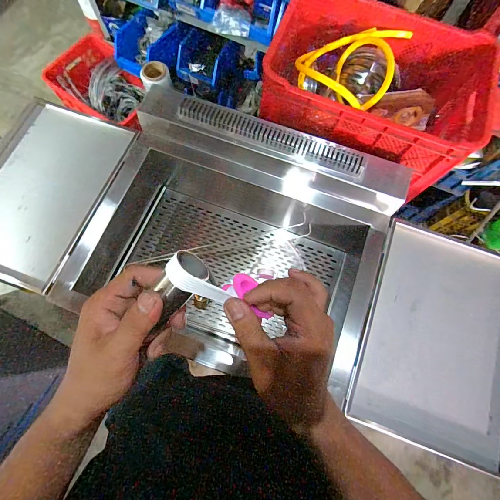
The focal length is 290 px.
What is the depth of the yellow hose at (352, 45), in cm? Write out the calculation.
Edges: (295, 66), (395, 66)
Actual size ≈ 25.0 cm
Size in pixels = 395 - 295 = 100 px
Distance = focal length × actual size / size in pixels = 290 × 25.0 / 100 = 72.5 cm
